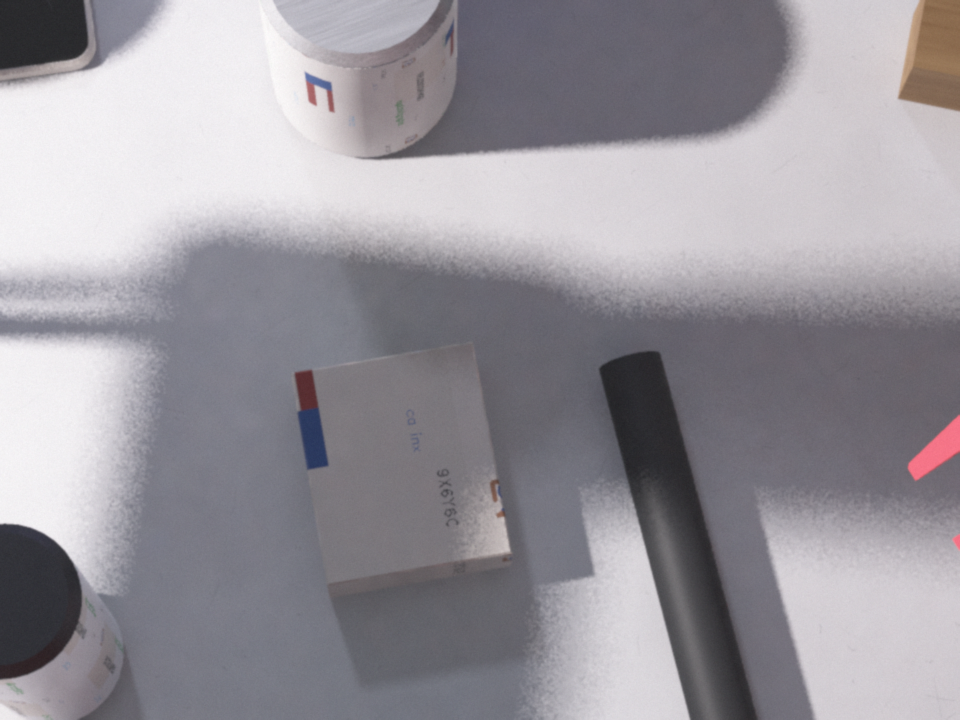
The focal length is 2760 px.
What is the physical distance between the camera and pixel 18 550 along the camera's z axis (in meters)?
0.927

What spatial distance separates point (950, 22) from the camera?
108.2 centimetres

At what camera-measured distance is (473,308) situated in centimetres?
108.9

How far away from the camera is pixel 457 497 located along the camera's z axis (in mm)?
1041

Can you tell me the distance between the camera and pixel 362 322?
1.087 metres

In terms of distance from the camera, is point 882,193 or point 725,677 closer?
point 725,677

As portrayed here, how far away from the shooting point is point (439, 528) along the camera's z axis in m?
1.038

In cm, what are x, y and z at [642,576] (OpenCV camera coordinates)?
(6.3, 8.4, 106.3)

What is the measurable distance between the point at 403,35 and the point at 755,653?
27.2 centimetres

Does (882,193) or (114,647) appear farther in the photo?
(882,193)

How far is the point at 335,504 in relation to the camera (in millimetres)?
1040

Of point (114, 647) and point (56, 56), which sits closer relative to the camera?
point (114, 647)

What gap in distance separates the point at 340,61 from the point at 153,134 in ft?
0.438

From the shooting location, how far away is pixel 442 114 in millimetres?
1103

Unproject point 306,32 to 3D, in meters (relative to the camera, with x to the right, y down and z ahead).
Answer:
(-0.063, -0.119, 1.000)

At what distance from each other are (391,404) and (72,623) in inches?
6.99

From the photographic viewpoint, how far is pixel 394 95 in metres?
1.037

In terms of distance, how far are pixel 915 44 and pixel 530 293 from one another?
0.592 ft

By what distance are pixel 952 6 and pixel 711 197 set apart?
0.395 ft

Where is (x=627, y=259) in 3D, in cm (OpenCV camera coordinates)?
(5.9, -4.0, 109.5)

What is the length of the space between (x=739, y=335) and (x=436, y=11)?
0.613 ft
